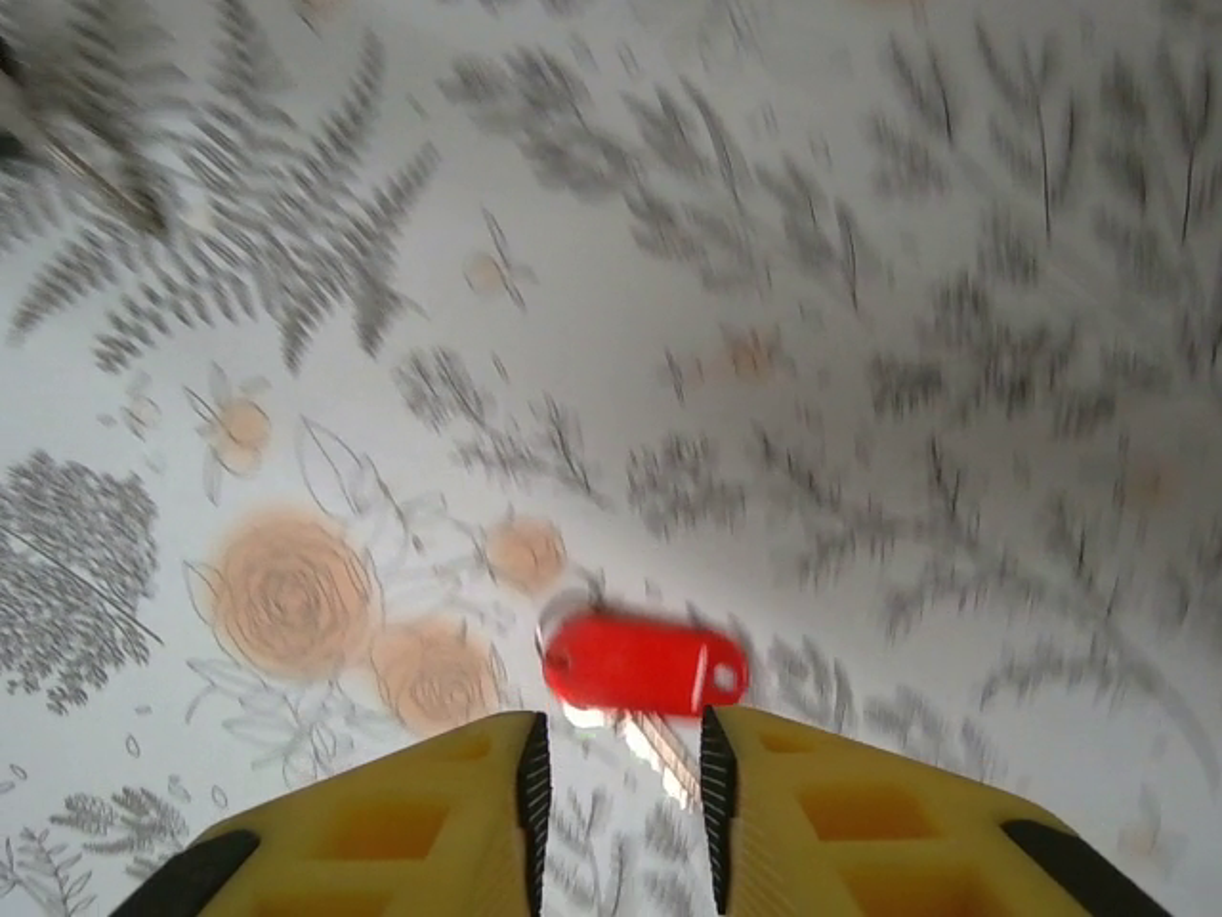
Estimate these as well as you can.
the red key end-to-end length = 4.9 cm.
gripper opening for the red key = 2.2 cm.
sensor-to-red key distance = 17.5 cm.
